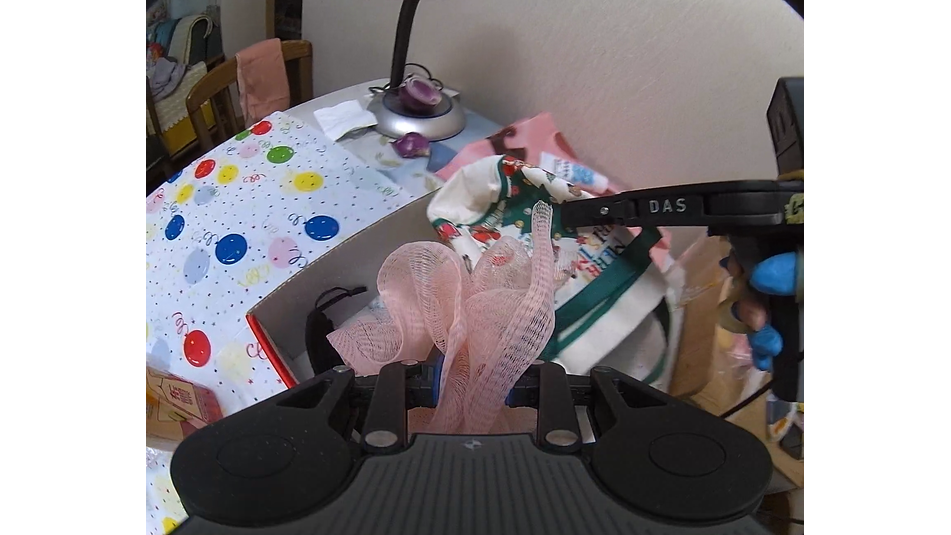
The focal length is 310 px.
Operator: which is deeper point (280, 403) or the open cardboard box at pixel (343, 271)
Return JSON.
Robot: {"estimate": "open cardboard box at pixel (343, 271)"}
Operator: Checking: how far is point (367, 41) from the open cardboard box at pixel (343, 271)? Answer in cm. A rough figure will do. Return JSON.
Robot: {"estimate_cm": 69}
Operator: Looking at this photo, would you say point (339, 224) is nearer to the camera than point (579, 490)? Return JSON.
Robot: {"estimate": false}
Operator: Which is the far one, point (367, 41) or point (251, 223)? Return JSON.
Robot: {"estimate": "point (367, 41)"}
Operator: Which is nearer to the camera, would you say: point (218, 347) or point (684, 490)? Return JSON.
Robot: {"estimate": "point (684, 490)"}
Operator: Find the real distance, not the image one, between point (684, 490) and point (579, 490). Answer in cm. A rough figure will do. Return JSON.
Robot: {"estimate_cm": 2}
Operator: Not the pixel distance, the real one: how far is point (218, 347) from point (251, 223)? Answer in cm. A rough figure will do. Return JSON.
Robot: {"estimate_cm": 16}
